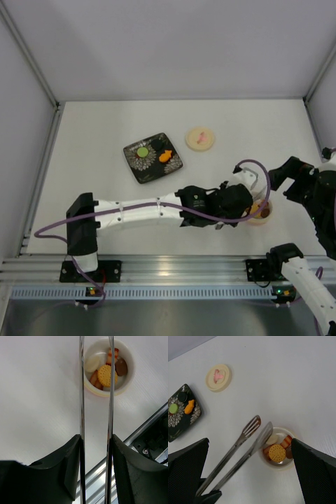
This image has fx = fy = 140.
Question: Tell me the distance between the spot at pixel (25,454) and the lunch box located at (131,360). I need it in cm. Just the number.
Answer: 30.2

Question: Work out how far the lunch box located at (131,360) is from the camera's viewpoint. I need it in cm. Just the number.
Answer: 26.9

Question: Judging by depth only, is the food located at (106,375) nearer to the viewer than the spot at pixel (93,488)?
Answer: Yes

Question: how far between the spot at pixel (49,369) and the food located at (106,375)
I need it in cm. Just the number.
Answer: 12.8

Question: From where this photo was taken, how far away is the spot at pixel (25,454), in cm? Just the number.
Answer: 31.4

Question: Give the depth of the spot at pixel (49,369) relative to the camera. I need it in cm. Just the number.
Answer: 30.6

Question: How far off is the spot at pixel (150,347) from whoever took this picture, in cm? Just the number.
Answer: 31.6

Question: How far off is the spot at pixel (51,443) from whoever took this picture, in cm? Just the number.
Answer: 31.6

